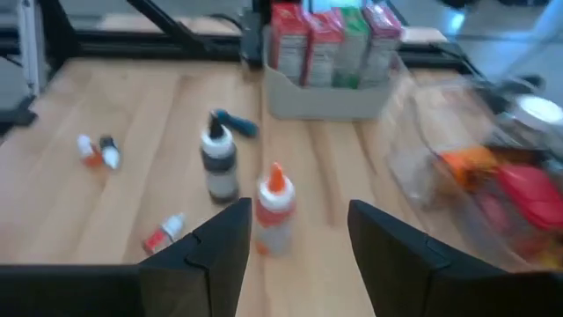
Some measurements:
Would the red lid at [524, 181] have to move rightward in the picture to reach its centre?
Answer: no
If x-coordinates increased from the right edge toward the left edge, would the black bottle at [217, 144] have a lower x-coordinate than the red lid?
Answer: no
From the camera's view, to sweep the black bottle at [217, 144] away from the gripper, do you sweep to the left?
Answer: yes
